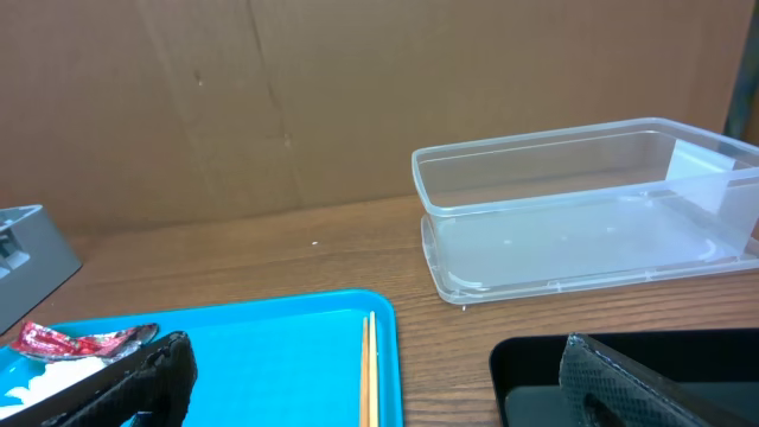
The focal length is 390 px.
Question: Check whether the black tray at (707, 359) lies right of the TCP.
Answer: Yep.

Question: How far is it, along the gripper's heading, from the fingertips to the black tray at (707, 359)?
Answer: About 12.2 centimeters.

